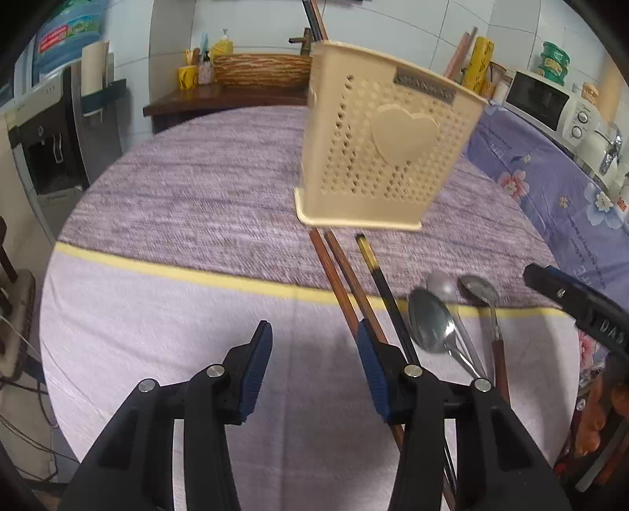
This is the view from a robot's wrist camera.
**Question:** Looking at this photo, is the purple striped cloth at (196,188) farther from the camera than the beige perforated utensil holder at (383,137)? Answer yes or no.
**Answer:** Yes.

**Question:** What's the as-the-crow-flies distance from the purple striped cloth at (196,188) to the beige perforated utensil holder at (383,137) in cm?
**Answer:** Approximately 19.3 cm.

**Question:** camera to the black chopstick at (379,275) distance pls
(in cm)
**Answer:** Approximately 18.5 cm.

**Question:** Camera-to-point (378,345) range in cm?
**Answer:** Approximately 9.3 cm.

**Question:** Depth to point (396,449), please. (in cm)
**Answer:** Approximately 10.4 cm.

